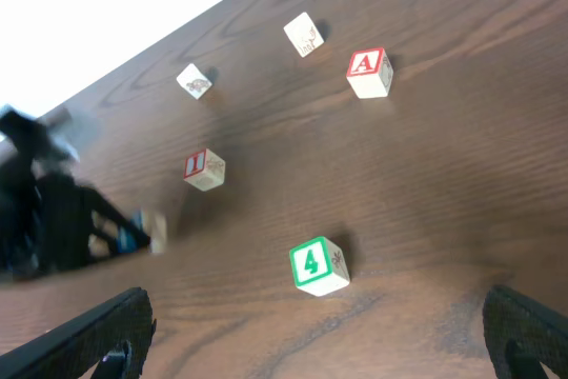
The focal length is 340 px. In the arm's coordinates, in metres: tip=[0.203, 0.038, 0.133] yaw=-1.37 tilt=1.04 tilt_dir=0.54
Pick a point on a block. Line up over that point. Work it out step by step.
Block: pixel (317, 257)
Going straight down, the gripper lands at: (429, 352)
Error right in the image ≈ -0.060 m
Error up in the image ≈ 0.059 m
Image right, in the arm's axes = (cos(yaw), sin(yaw)) = (cos(-1.37), sin(-1.37)) = (0.199, -0.980)
Image up, in the arm's axes = (-sin(yaw), cos(yaw)) = (0.980, 0.199)
Move = error right · image right + error up · image up = -0.060 · (0.199, -0.980) + 0.059 · (0.980, 0.199) = (0.046, 0.071) m
New position = tip + move = (0.203, 0.038) + (0.046, 0.071) = (0.249, 0.109) m
Distance to move = √(0.046² + 0.071²) = 0.085 m
Already lined up (within 0.02 m)? 0.085 ≥ 0.02, so no
